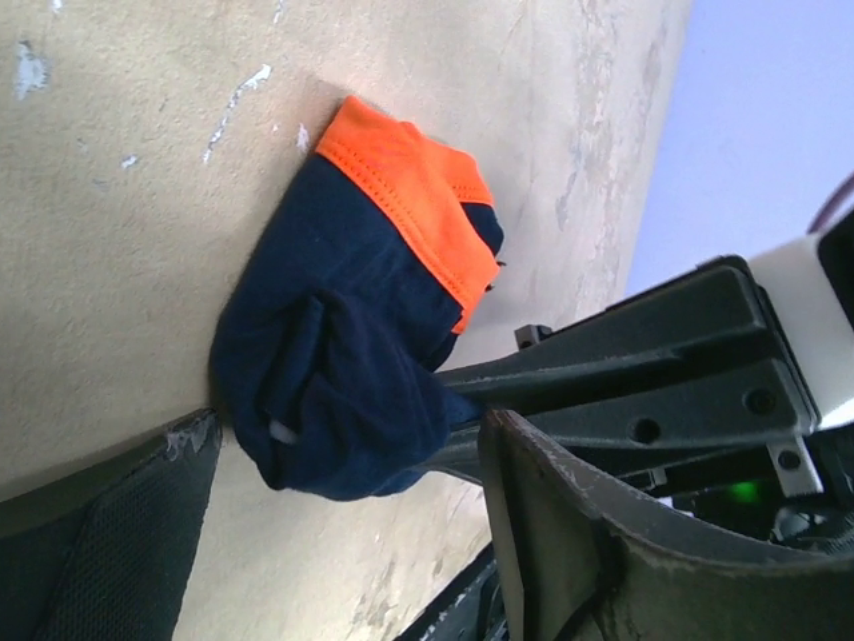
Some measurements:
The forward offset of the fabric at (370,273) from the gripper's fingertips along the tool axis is 4.2cm.
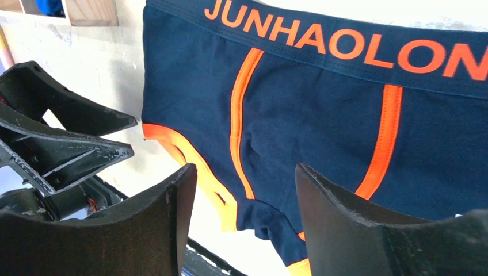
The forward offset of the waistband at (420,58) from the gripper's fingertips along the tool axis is 3.4cm.
